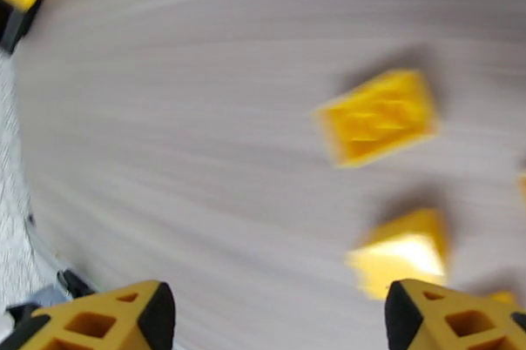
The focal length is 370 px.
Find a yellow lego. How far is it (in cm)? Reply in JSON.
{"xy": [388, 112], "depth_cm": 16.6}
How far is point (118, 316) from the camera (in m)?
0.07
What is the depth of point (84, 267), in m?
0.42
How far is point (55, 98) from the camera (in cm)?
38.4
